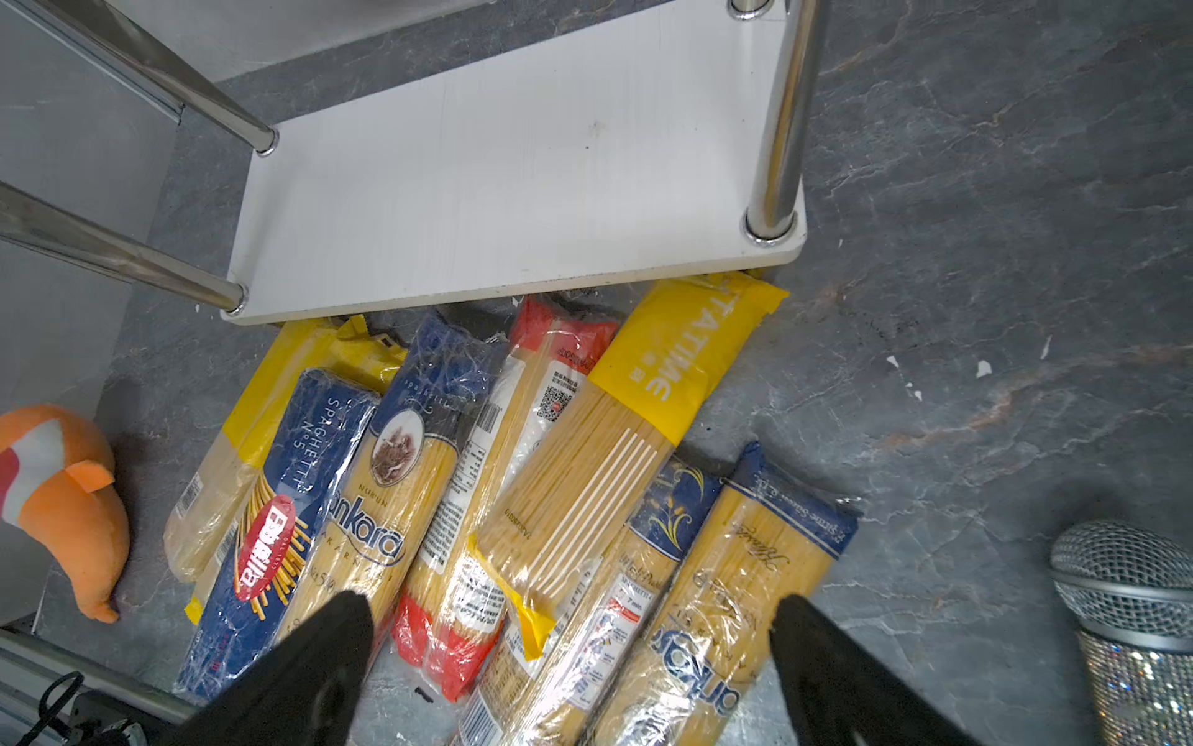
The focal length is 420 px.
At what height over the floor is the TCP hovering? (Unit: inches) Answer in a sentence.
To bring its tips level with the floor, the hand must descend 8.8 inches.
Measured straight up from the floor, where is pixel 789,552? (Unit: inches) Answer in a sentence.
Measured up from the floor, pixel 789,552 is at 1.2 inches.
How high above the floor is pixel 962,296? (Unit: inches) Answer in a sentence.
Measured up from the floor, pixel 962,296 is at 0.0 inches.
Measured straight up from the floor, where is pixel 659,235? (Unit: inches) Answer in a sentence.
Relative to the floor, the height of pixel 659,235 is 2.5 inches.
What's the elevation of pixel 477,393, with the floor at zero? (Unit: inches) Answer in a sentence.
Pixel 477,393 is 1.7 inches above the floor.
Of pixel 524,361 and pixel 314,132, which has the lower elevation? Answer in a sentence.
The one that's lower is pixel 524,361.
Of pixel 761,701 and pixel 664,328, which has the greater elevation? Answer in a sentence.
Of pixel 761,701 and pixel 664,328, pixel 664,328 is higher.
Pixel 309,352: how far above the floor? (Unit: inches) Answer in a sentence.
Pixel 309,352 is 1.1 inches above the floor.
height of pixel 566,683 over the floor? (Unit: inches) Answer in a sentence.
Relative to the floor, the height of pixel 566,683 is 1.4 inches.
